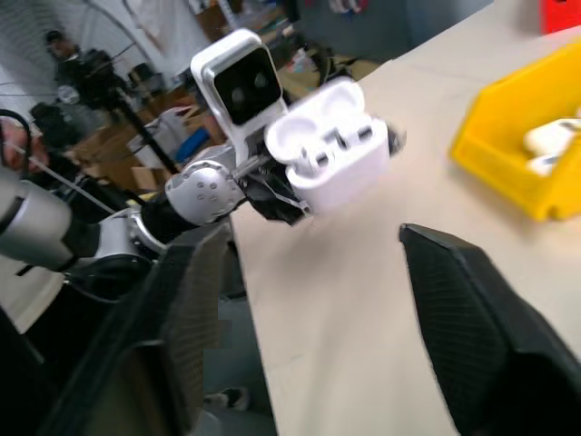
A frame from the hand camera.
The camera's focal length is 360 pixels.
Operator: Depth of pixel 322,247 minus depth of pixel 187,183? [centimeters] Just the number.
Robot: 5.2
Operator: Tell which is farther away: pixel 144,206 or pixel 314,179.
Robot: pixel 144,206
Operator: Quick sanity check: pixel 102,262 more than 60 cm out from the camera?
Robot: no
Operator: Of pixel 29,225 and pixel 193,404, which is a longer way from the camera?
Robot: pixel 29,225
